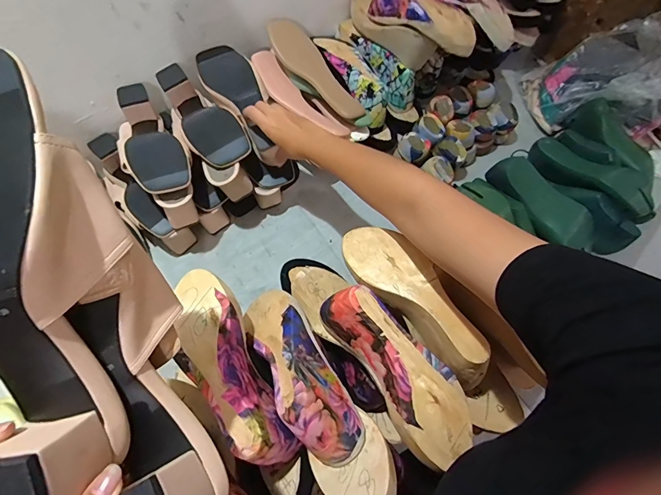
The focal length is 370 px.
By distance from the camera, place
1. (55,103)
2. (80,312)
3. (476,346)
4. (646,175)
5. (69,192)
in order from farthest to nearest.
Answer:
(646,175), (55,103), (476,346), (80,312), (69,192)

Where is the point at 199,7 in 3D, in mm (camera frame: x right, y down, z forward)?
(-218, -399, 620)

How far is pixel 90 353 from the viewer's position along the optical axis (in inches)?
8.51

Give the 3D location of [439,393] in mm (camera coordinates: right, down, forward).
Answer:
(113, 152, 389)

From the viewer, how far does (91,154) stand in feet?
2.204

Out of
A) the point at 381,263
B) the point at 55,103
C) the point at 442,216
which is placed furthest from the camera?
the point at 55,103

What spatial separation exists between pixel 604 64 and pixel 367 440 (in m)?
0.851

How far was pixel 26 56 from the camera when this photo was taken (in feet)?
1.756

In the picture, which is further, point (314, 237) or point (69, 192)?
point (314, 237)

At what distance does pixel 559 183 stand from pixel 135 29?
0.780 m

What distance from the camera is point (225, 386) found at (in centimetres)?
36.7

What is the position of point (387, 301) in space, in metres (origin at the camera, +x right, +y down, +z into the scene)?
(0.069, 0.064, 0.447)

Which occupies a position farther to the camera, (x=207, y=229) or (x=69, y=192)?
(x=207, y=229)

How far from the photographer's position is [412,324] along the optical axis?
1.505 ft

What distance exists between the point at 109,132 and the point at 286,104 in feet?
1.088

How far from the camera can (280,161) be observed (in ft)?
2.073

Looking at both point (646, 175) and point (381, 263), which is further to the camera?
point (646, 175)

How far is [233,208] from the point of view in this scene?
71.5 cm

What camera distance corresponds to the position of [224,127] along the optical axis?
0.602 metres

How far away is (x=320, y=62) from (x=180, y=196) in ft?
1.229

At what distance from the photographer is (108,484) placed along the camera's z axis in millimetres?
198

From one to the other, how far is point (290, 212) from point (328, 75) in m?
0.271

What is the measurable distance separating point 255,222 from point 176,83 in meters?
0.280
